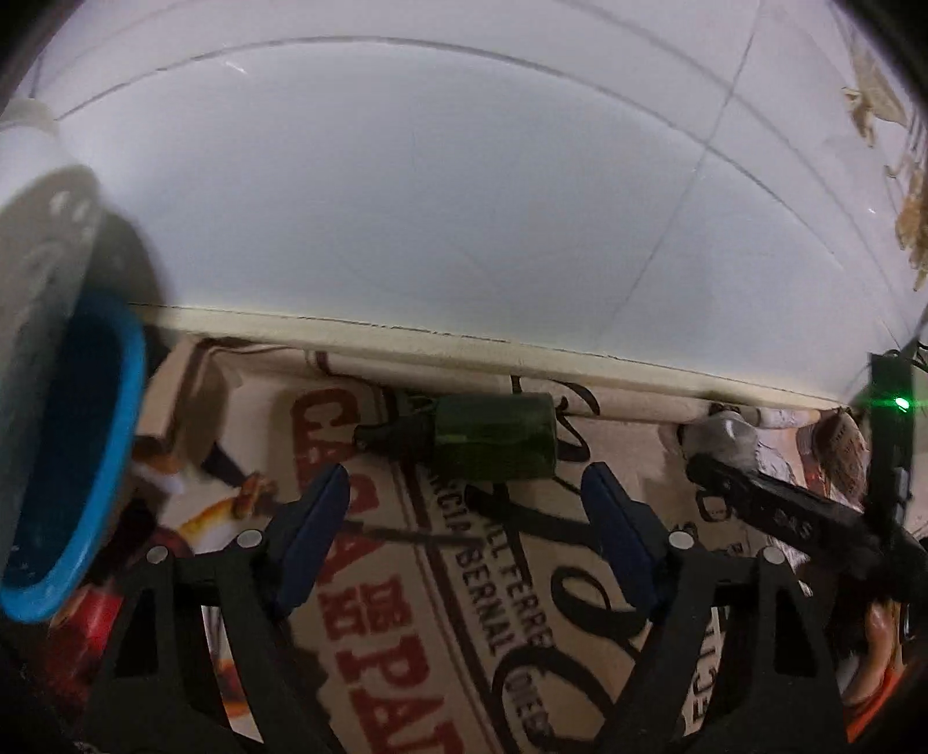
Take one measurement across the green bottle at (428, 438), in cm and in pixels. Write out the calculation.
True span: about 9.4 cm
Opposite edges: (354, 439), (555, 437)
Apparent span = sqrt((555 - 354)^2 + (439 - 437)^2) = 201 px
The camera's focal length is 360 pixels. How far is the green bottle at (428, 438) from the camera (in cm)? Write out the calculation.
Depth = focal length * true span / apparent span = 360 * 9.4 / 201 = 16.8 cm
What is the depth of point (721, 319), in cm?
18.8
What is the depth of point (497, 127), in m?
0.11
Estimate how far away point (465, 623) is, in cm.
12.4
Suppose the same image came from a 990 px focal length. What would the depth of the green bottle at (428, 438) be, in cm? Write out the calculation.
Depth = focal length * true span / apparent span = 990 * 9.4 / 201 = 46.3 cm
